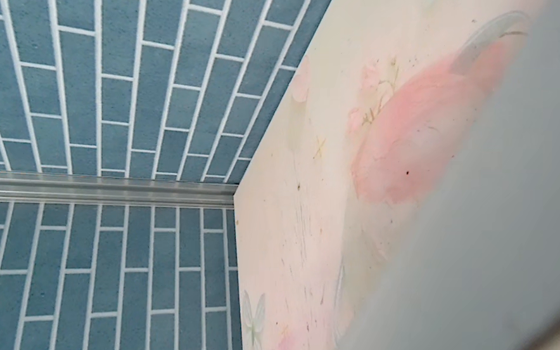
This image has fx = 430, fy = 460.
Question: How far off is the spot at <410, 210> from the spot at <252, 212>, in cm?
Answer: The distance is about 37cm.

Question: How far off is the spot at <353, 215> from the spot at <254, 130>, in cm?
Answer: The distance is about 34cm.

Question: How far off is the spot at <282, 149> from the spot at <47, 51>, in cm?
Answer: The distance is about 28cm.

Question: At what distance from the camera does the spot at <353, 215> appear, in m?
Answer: It's roughly 0.35m from the lens.

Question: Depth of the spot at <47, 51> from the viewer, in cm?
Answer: Looks like 49cm.

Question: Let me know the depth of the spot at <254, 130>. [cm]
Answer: 66cm, roughly.

